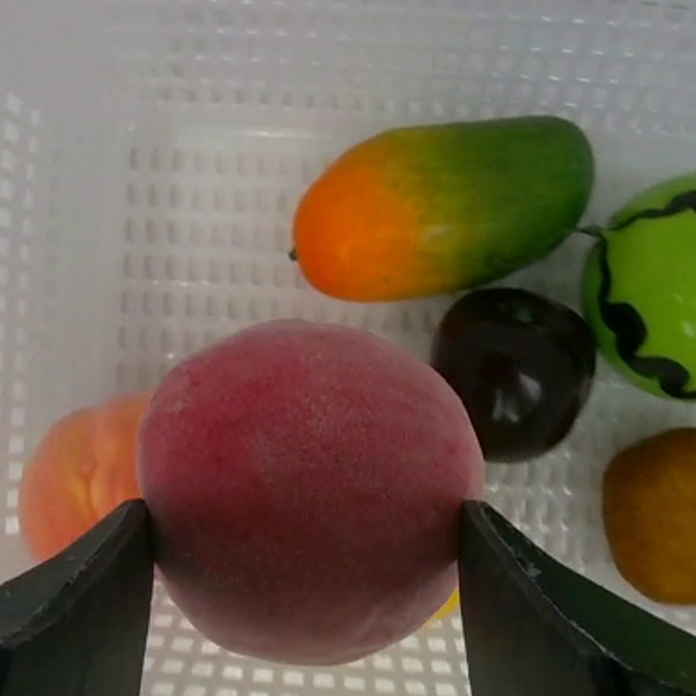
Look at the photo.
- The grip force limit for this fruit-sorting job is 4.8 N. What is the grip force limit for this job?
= The grip force limit is 4.8 N.
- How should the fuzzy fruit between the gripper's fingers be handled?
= Hold it with a gentle, steady grip so its surface isn't dented.
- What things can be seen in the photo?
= Several fruit-like objects, a white basket and dark gripper fingers.
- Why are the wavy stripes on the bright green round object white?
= The wavy stripes on it are actually black, not white.
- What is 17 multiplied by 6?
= It is 102.
- What's the pink-red fruit at pixel x=310, y=489's width (centimetres)?
= 7
